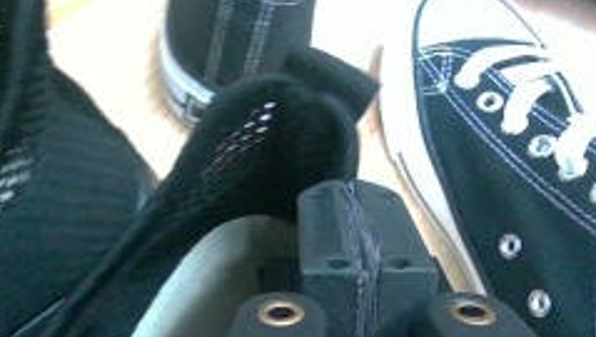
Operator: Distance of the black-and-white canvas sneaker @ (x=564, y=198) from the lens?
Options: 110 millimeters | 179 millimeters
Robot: 179 millimeters
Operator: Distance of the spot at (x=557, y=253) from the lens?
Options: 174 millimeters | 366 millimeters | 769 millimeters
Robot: 174 millimeters
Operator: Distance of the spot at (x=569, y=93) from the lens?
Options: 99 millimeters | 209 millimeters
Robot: 209 millimeters
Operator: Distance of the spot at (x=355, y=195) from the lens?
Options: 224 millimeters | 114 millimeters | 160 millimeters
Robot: 114 millimeters
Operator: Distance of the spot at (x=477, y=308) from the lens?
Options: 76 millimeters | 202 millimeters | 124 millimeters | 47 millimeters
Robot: 76 millimeters
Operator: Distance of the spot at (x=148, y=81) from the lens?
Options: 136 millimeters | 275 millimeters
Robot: 275 millimeters
